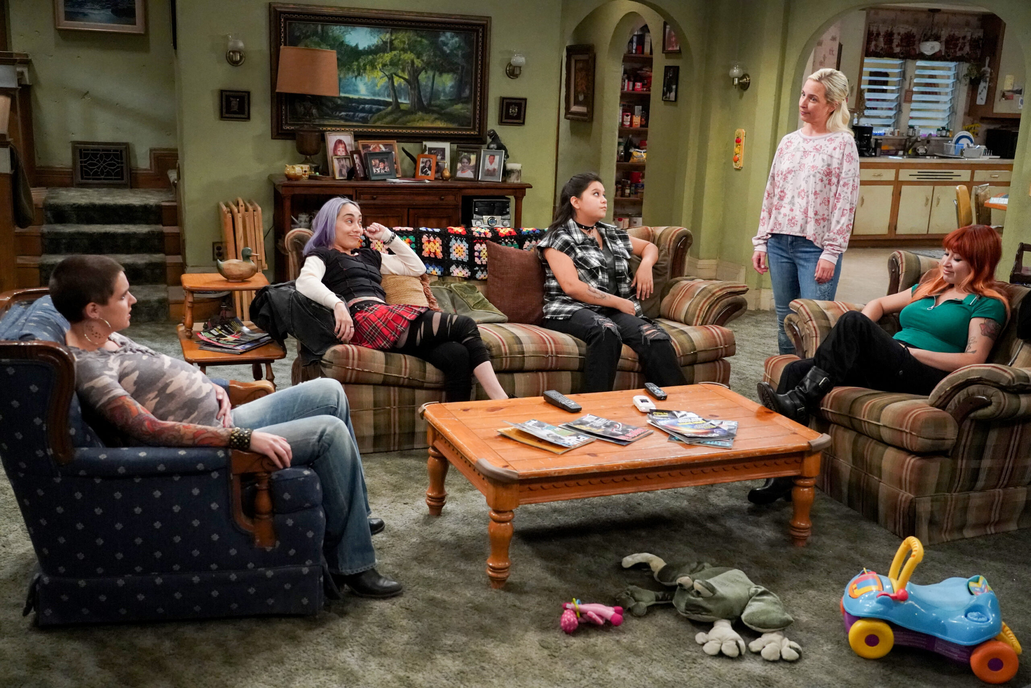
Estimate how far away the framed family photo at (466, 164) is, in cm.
712.2
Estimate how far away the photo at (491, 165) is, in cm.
710.3
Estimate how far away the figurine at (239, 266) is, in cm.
456.9
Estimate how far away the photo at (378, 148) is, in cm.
722.1
